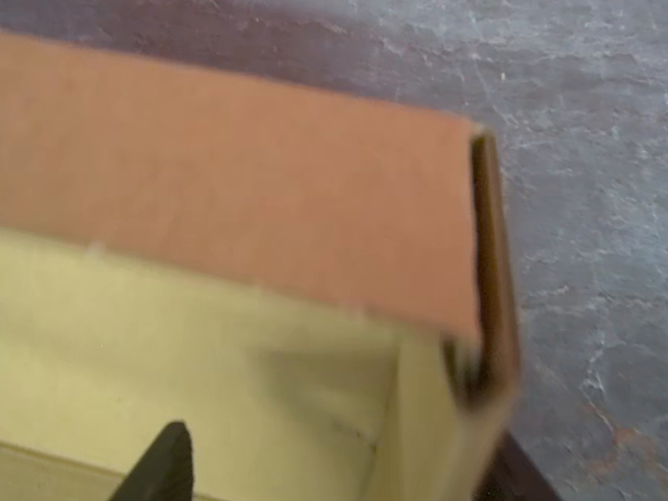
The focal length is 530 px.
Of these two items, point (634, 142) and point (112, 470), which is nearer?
point (112, 470)

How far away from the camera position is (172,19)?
9.98 inches

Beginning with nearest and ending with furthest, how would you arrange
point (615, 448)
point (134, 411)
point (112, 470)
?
point (134, 411), point (112, 470), point (615, 448)

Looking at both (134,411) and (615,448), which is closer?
(134,411)

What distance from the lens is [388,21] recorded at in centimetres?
26.5

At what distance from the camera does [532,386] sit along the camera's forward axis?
22.7 cm

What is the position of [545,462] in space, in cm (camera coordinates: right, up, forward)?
(8.1, -7.3, 22.1)

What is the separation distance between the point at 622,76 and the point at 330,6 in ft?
0.520

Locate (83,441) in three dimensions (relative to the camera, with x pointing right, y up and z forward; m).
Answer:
(-0.080, -0.055, 0.180)

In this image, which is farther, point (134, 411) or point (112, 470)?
point (112, 470)

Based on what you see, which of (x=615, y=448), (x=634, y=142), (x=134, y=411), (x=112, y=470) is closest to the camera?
(x=134, y=411)

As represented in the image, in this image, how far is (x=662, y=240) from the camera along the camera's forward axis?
24.9 cm

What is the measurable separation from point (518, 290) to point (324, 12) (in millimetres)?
159

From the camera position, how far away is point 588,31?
0.275 meters

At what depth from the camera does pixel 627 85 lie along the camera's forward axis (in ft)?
0.882

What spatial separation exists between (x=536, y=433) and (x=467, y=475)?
0.154 meters

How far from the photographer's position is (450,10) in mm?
271

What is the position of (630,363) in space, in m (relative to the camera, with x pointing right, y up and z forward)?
(0.123, -0.042, 0.233)

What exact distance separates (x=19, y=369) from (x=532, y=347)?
0.614 ft

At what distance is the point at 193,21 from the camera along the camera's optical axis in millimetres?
254

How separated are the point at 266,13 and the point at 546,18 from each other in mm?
153

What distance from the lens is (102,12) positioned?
0.251 meters

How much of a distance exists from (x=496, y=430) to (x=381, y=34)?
224 mm
